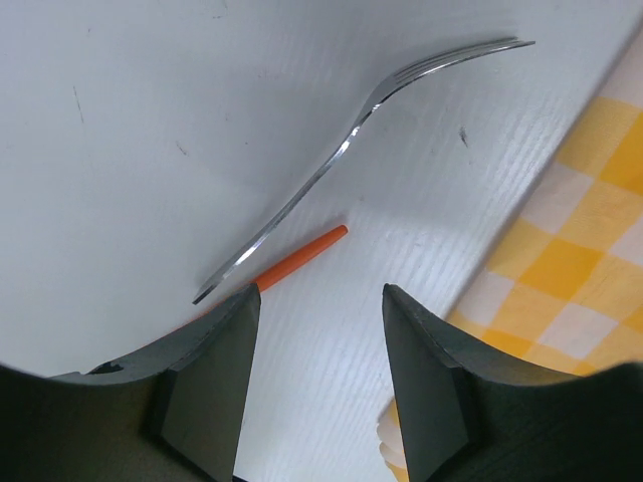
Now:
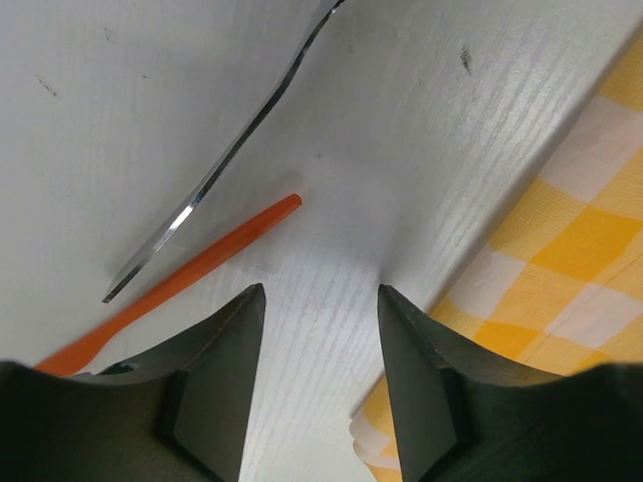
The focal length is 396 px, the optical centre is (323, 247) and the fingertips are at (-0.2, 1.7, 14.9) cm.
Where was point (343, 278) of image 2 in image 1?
[375, 292]
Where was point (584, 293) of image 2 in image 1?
[565, 310]
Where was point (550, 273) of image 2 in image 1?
[534, 291]
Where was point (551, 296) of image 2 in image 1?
[538, 311]
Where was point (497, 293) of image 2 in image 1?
[495, 305]
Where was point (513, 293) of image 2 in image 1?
[507, 307]
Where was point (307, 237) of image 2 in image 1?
[350, 258]
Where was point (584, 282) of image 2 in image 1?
[564, 301]
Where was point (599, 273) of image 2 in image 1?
[574, 294]
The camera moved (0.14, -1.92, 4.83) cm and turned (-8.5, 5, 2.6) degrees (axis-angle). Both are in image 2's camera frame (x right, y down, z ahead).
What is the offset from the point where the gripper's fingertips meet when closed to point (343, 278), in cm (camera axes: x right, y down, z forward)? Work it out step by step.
Match in image 1: (375, 292)
Lens distortion: small
Corrected for the turn = (375, 292) rotated by (8.5, -5, -2.6) degrees = (341, 231)
Parallax in y = 231 - 278 = -47 px
Pixels from centre = 231 - 247 = -16 px
Depth = (focal length · move down - pixels from centre · move ahead) / parallax = (396 · (-1.92) - (-16) · 4.83) / (-47) = (-760.32 - (-77.28)) / (-47) = -683.04 / (-47) = 14.5 cm
Right of the camera = (x - centre x) · depth / focal length = (343 - 323) · 14.5 / 396 = 0.7 cm
Down from the camera = (y - centre y) · depth / focal length = (278 - 247) · 14.5 / 396 = 1.1 cm
Offset = (right, down, depth) - fingertips = (0.7, 1.1, 14.5) - (-0.2, 1.7, 14.9) = (0.9, -0.6, -0.4) cm
Between the fingers? yes
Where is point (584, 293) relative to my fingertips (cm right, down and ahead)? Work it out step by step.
Match in image 1: (565, 310)
Lens distortion: small
Corrected for the turn = (565, 310) rotated by (8.5, -5, -2.6) degrees = (519, 240)
Parallax in x = 519 - 584 = -65 px
Pixels from centre = 519 - 323 = 196 px
Depth = (focal length · move right - pixels from centre · move ahead) / parallax = (396 · 0.14 - 196 · 4.83) / (-65) = (55.44 - 946.68) / (-65) = -891.24 / (-65) = 13.7 cm
Right of the camera = (x - centre x) · depth / focal length = (584 - 323) · 13.7 / 396 = 9.0 cm
Down from the camera = (y - centre y) · depth / focal length = (293 - 247) · 13.7 / 396 = 1.6 cm
Offset = (right, down, depth) - fingertips = (9.0, 1.6, 13.7) - (-0.2, 1.7, 14.9) = (9.2, -0.1, -1.2) cm
Between the fingers? no
